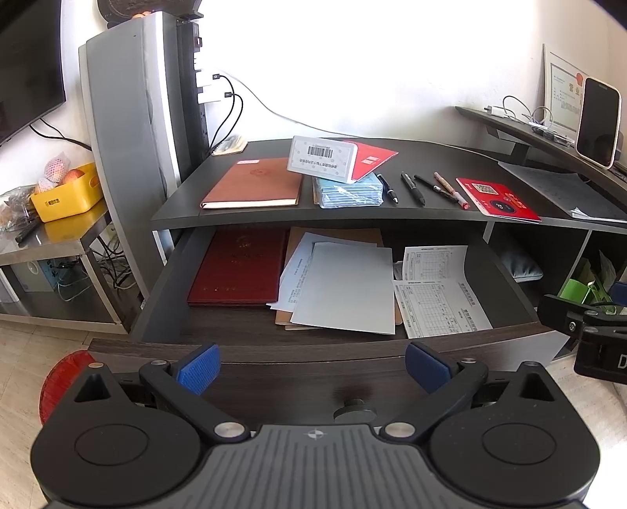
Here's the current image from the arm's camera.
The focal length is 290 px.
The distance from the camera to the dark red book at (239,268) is 506 millimeters.
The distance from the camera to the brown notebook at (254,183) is 452 millimeters.
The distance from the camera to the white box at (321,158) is 397 millimeters.
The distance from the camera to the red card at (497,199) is 490 millimeters.
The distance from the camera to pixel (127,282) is 1034 millimeters.
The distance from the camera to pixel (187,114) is 605 millimeters.
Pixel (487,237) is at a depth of 505 millimeters.
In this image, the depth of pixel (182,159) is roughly 646 millimeters.
